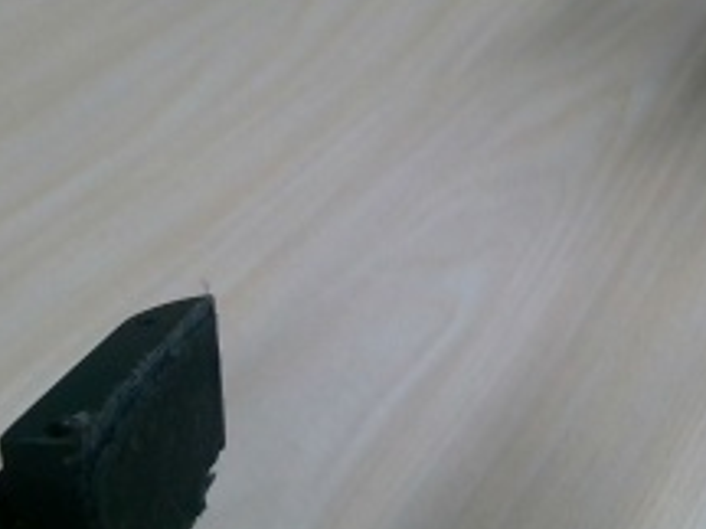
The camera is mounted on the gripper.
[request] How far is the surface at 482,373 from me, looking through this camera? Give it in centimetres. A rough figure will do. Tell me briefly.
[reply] 20 cm or so.
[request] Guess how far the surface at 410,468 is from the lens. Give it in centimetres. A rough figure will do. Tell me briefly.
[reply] It's roughly 19 cm from the lens.
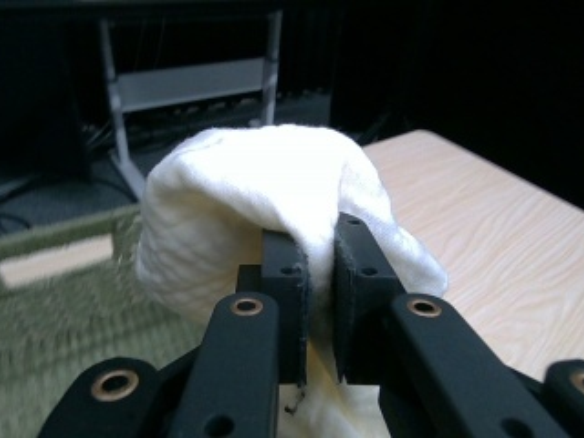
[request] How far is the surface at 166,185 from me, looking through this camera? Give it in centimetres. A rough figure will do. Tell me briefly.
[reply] 11 cm or so.
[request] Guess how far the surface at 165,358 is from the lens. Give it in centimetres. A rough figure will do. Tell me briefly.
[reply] It's roughly 34 cm from the lens.
